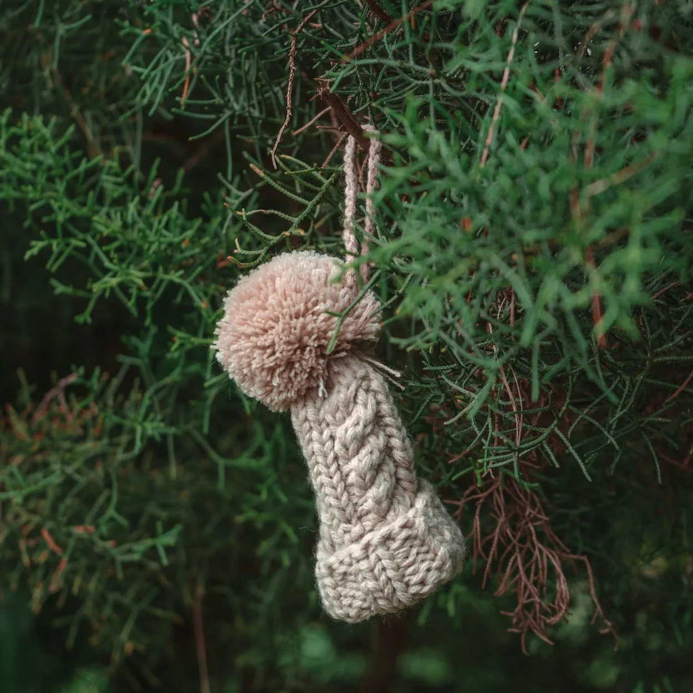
Query: How distant is the thin brown twig at (291, 79) from the blush pink pom pom at (290, 327)?
Result: Roughly 8.7cm.
Query: Pixel (323, 442) is it farther from camera than pixel (485, 198)? True or false?
Result: True.
Query: I need the actual distance from pixel (323, 442) to the hanging ornament at (341, 419), not the on-screen one.
Result: Roughly 1.0cm.
Query: Depth to the blush pink pom pom at (290, 327), please.
Result: Roughly 36.6cm.
